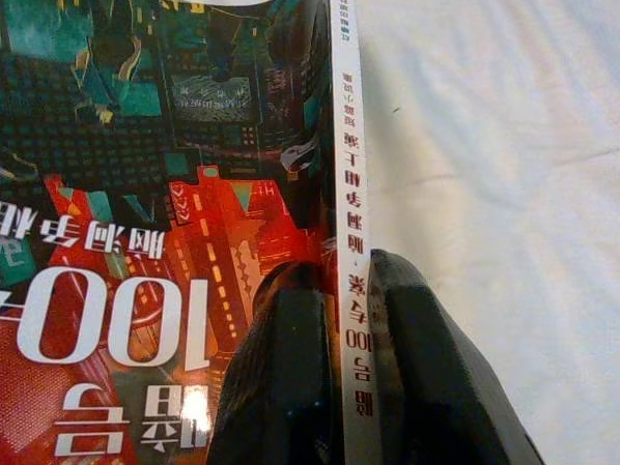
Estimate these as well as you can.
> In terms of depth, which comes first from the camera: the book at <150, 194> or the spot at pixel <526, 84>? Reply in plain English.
I'd say the book at <150, 194>.
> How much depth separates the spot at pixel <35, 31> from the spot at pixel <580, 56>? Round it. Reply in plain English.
9 centimetres, approximately.
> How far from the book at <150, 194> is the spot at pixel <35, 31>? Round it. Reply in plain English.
Best guess: 6 centimetres.
